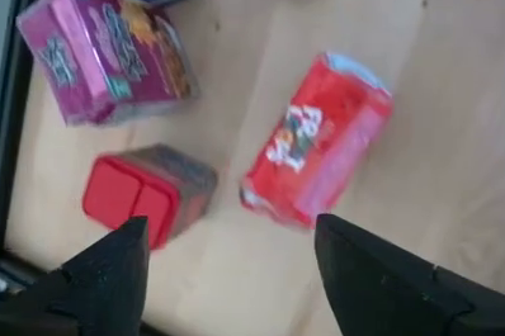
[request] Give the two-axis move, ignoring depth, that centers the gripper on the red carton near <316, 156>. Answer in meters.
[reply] right 0.039 m / up 0.000 m
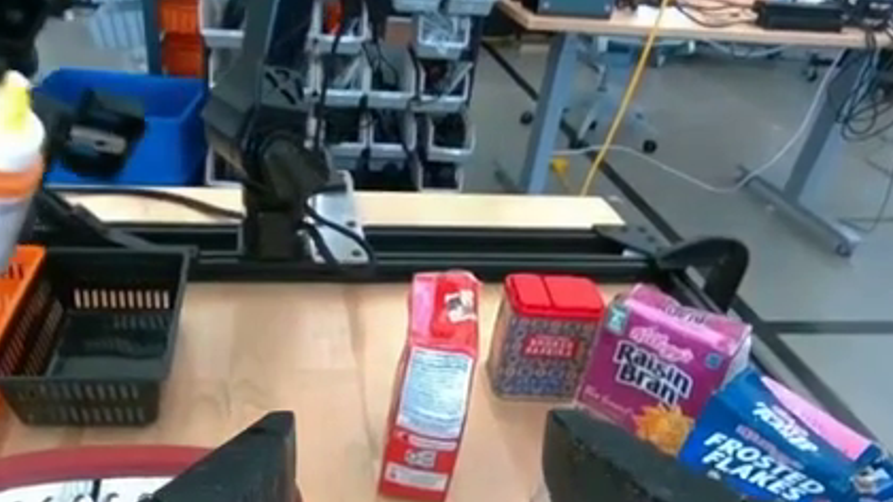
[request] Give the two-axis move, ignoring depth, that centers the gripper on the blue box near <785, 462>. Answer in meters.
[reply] right 0.199 m / down 0.125 m
